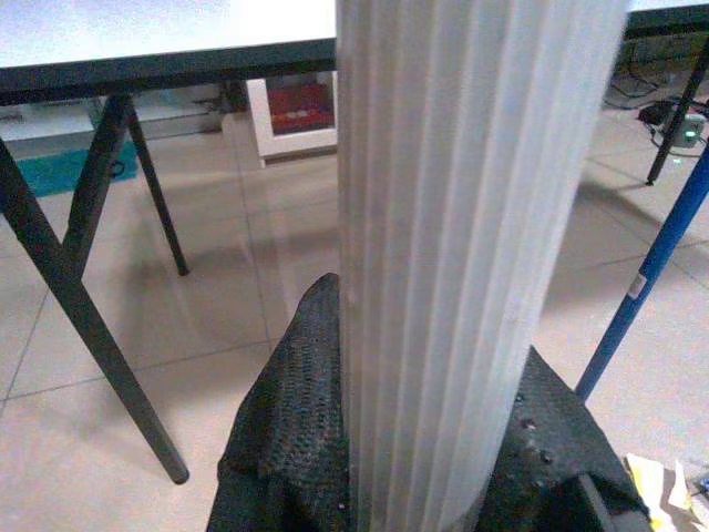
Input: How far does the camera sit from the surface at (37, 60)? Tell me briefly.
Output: Estimated at 14.1 in.
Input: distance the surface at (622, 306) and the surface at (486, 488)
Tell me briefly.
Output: That's roughly 22.2 in.
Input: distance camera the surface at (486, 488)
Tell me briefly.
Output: The surface at (486, 488) sits about 2.4 in away.
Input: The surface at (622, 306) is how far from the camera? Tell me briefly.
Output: 21.1 in.
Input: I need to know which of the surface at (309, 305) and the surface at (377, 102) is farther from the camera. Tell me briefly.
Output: The surface at (309, 305) is further.
